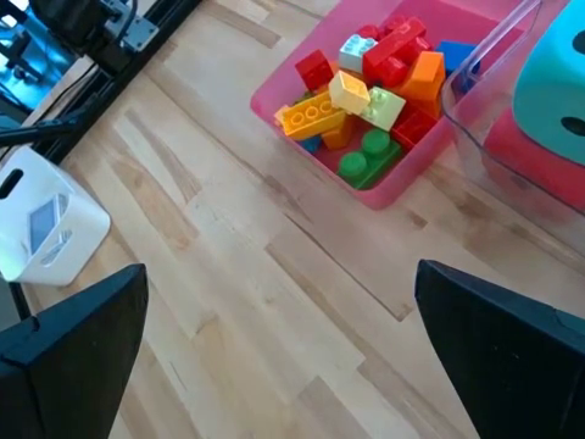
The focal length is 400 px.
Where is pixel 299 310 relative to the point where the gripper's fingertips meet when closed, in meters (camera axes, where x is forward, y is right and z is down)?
(0.295, 0.006, 0.074)

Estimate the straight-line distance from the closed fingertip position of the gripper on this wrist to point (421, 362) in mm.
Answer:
284

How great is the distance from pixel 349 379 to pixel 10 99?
176.4 cm

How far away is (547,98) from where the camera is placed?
0.245 m

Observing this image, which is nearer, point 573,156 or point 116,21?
point 573,156

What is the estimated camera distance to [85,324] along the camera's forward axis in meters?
0.070

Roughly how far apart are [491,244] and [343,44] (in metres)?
0.272

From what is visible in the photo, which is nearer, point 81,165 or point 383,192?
point 383,192

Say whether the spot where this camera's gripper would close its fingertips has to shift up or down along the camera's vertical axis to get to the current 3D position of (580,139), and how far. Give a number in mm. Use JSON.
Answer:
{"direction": "up", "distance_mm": 66}

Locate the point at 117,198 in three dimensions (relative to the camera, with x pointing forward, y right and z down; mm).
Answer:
(562, -258, -31)

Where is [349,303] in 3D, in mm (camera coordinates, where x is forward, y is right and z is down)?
(389, 53, 80)

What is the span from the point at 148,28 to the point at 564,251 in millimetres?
648

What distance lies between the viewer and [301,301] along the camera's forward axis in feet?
1.334

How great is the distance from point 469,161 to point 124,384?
36.9 cm

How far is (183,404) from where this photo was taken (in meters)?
0.414

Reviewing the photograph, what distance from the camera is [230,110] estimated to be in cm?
53.6

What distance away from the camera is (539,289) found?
0.338 metres

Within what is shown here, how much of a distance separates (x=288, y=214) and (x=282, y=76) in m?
0.154

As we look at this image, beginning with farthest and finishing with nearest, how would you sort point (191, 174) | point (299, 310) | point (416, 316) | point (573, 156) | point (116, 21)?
point (116, 21)
point (191, 174)
point (299, 310)
point (416, 316)
point (573, 156)

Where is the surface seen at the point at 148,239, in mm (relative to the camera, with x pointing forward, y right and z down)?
(513, -193, 27)

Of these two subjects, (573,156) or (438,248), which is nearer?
(573,156)

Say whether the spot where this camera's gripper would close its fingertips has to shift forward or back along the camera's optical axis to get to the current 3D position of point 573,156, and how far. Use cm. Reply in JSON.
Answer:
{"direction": "forward", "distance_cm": 16.3}

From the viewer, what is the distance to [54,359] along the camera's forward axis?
0.198ft

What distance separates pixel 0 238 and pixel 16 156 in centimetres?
12.8

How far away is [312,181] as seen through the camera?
45.0 centimetres

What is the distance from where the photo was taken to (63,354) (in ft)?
0.207

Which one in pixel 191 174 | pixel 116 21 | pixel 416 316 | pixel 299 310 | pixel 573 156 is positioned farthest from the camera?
pixel 116 21
